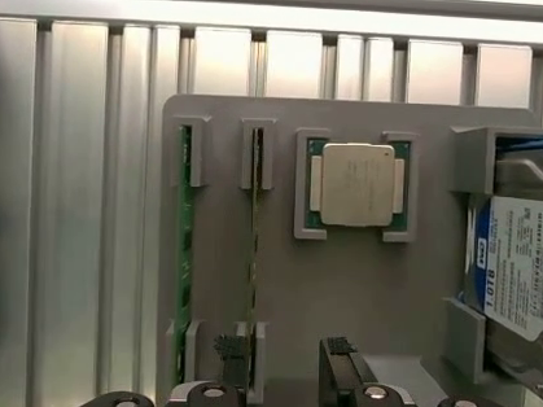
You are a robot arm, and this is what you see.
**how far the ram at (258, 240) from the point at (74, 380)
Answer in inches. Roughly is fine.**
Roughly 5 in.

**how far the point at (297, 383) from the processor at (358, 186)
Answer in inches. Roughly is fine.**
Roughly 5 in.

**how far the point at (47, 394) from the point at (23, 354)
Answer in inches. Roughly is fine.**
Roughly 1 in.

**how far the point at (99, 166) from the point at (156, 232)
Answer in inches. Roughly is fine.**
Roughly 2 in.

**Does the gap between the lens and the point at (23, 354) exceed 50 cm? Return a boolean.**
False

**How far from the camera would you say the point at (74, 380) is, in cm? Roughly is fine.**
Roughly 29 cm.

